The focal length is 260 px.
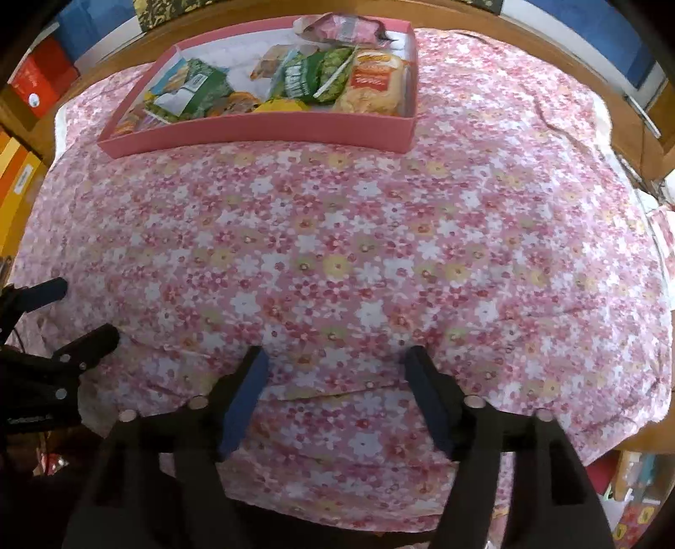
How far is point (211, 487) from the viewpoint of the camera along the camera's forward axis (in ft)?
0.133

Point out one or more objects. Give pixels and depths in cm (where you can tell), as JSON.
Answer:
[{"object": "cable", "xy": [641, 110]}, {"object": "red box", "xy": [40, 78]}, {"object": "pale bread packet", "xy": [371, 87], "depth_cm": 13.3}]

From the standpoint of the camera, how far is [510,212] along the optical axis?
0.130 metres

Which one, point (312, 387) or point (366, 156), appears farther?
point (366, 156)

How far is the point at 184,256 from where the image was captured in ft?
0.419

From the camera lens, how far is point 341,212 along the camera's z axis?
5.23 inches

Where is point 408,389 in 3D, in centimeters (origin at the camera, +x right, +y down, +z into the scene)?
(3.1, 4.7, 10.6)

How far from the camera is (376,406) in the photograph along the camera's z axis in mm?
104

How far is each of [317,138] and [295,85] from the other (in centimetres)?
4.8

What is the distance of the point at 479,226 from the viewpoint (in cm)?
12.8

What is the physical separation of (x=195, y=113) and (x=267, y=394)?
0.190 m

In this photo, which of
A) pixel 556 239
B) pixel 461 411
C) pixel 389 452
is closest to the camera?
pixel 461 411

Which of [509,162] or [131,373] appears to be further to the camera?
[509,162]

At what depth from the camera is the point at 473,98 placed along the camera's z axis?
0.520 ft

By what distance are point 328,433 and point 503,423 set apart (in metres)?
0.072

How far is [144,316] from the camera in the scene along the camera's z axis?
0.117m

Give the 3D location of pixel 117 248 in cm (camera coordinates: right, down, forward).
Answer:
(-15.5, -2.5, 13.1)
